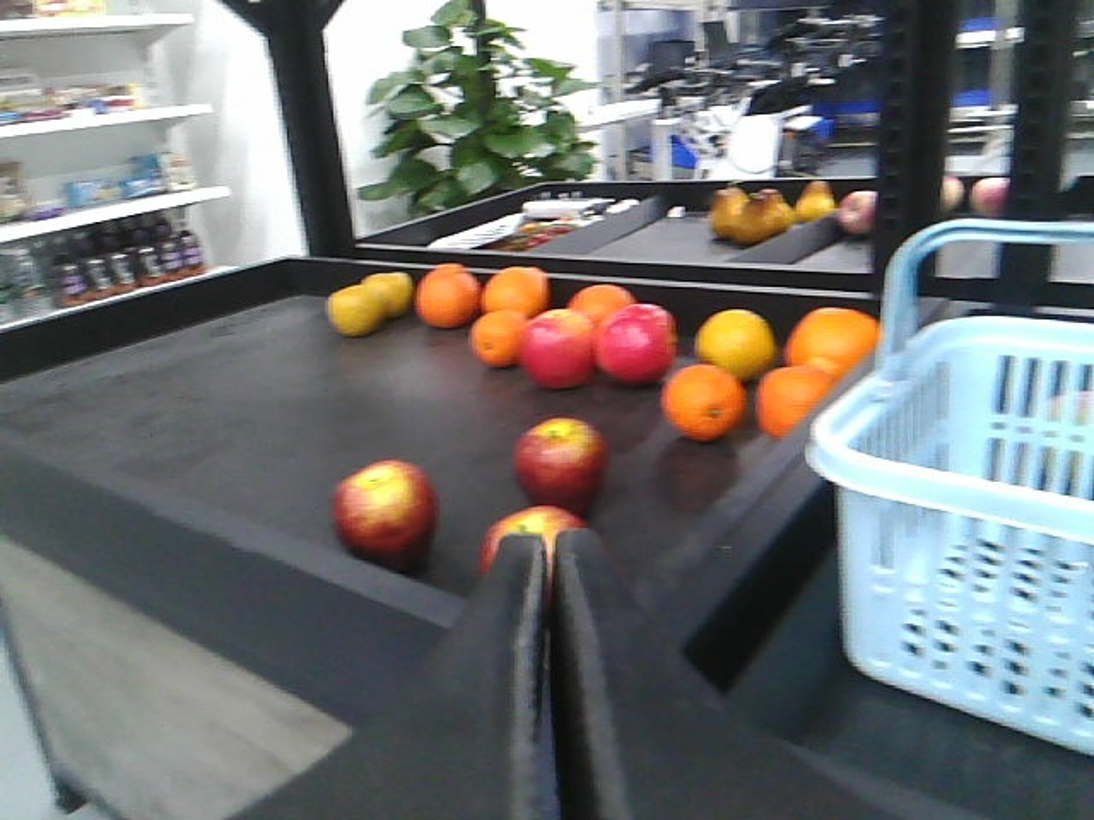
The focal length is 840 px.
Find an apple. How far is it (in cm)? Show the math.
Location: (385, 504)
Edges: (333, 493), (434, 527)
Size in pixels = sqrt((434 - 333)^2 + (527 - 493)^2) = 107 px
True size ≈ 7.9 cm
Depth = focal length * true size / size in pixels = 840 * 7.9 / 107 = 62.0 cm
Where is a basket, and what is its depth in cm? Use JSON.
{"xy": [954, 453], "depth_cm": 63.9}
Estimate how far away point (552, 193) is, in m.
2.167
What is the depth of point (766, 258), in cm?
139.9
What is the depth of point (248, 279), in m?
1.550
